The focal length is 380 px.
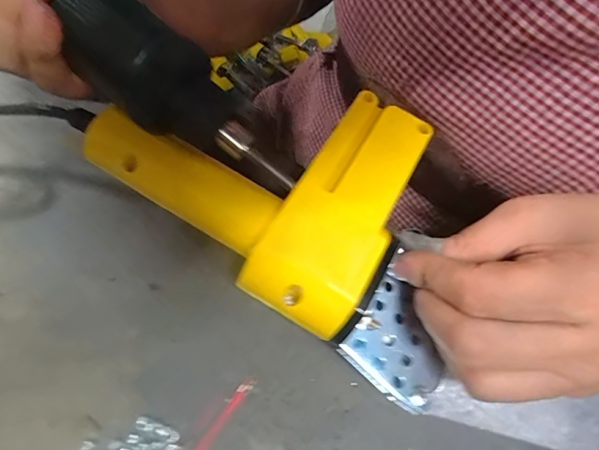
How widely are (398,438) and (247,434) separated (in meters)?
0.069

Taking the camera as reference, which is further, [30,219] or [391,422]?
[30,219]

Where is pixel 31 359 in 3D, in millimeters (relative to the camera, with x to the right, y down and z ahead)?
(-132, 66, 186)

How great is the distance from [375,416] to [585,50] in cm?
18.4

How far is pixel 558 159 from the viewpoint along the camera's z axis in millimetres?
184

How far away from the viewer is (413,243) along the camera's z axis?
16.4cm

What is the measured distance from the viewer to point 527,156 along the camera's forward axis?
192 millimetres

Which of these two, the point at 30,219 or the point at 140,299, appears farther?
the point at 30,219

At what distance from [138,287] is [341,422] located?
0.122 metres

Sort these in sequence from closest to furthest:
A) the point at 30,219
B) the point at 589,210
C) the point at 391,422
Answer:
the point at 589,210
the point at 391,422
the point at 30,219

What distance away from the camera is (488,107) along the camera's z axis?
0.194m

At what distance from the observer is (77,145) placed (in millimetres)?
229

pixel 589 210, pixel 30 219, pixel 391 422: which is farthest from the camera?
pixel 30 219

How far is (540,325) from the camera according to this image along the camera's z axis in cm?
12.6

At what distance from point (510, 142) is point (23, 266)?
0.873ft

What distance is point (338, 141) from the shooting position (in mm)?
178

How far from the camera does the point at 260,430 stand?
174mm

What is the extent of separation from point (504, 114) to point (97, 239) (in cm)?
22.7

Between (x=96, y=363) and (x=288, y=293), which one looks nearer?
(x=288, y=293)

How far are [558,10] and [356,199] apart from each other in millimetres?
111

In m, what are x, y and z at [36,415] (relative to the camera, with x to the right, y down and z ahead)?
(-0.123, 0.089, 0.176)

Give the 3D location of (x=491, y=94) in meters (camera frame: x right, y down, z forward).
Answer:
(0.097, -0.066, 0.190)

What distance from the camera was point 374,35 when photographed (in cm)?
21.8
